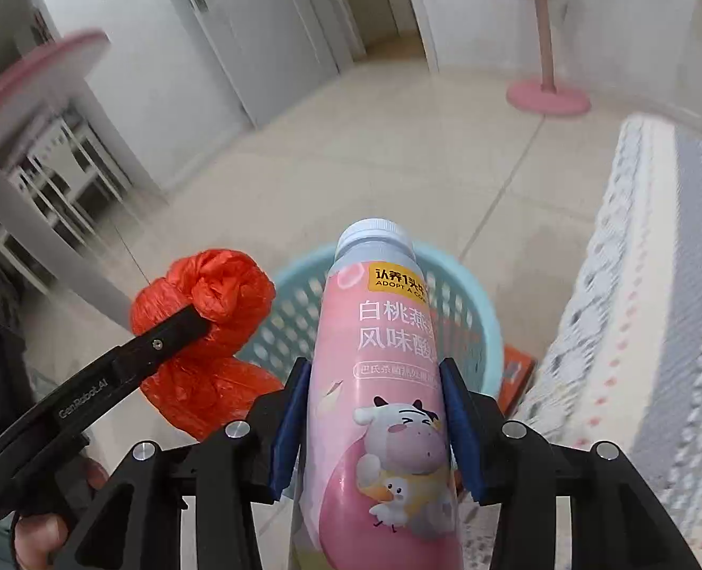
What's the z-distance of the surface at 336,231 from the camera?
911mm

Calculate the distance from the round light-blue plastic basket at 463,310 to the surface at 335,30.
2311mm

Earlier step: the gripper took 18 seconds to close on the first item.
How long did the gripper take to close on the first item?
It took 18 seconds.

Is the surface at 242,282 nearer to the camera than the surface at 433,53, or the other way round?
the surface at 242,282

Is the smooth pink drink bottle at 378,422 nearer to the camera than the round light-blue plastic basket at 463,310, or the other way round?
the smooth pink drink bottle

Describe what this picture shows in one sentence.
A gripper with blue-padded jaws holds a pink bottle with a cartoon cow on it above a tiled floor, with a light-blue basket behind it and a crumpled red plastic bag to the left.

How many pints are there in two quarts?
Four pints

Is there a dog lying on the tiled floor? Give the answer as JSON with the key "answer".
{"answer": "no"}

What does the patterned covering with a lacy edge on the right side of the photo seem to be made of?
It seems to be made of woven fabric with a lace trim.

